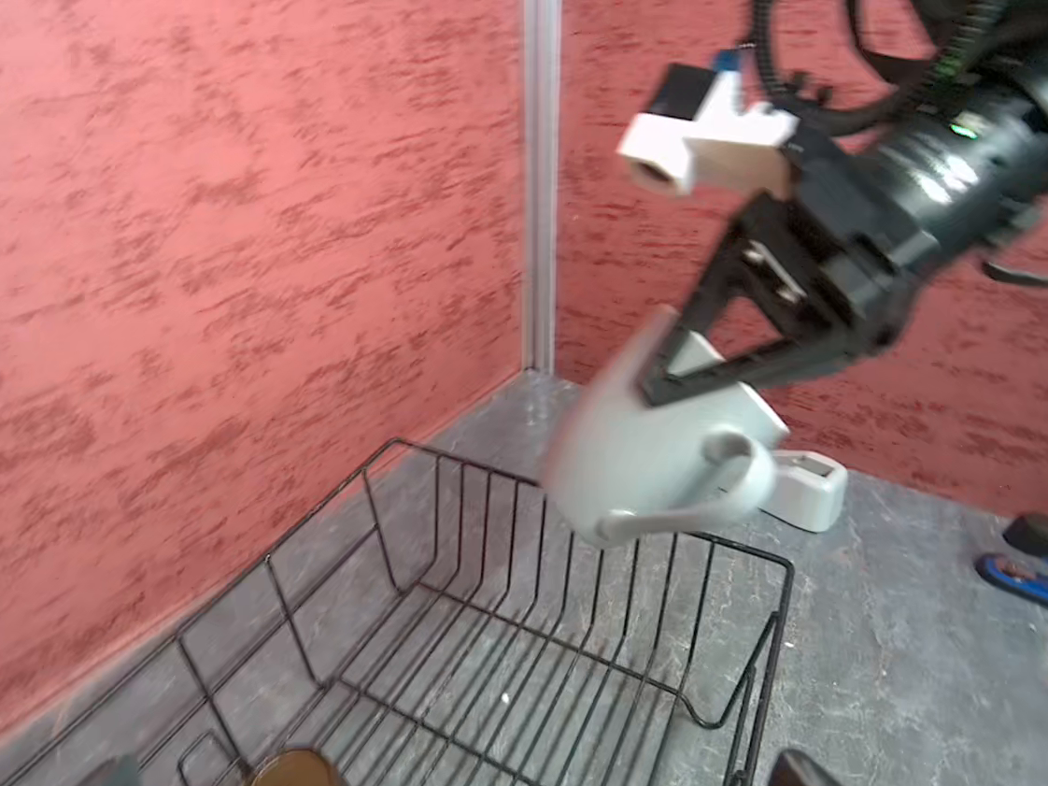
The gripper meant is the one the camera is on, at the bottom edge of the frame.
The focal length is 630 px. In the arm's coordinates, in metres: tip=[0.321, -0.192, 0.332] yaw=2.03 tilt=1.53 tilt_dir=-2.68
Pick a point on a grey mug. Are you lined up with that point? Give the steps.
Grey mug: at (647, 464)
Where the gripper would land if it went straight down: below the image
Error right in the image ≈ 0.083 m
Error up in the image ≈ 0.183 m
Image right, in the arm's axes = (cos(yaw), sin(yaw)) = (cos(2.03), sin(2.03)) = (-0.443, 0.896)
Image up, in the arm's axes = (-sin(yaw), cos(yaw)) = (-0.896, -0.443)
Move = error right * image right + error up * image up = 0.083 * (-0.443, 0.896) + 0.183 * (-0.896, -0.443) = (-0.201, -0.007) m
Target = tip + move = (0.321, -0.192) + (-0.201, -0.007) = (0.120, -0.199) m
Length of the move = sqrt((-0.201)^2 + (-0.007)^2) = 0.201 m
Lined up (within 0.02 m)? 0.201 >= 0.02, so no
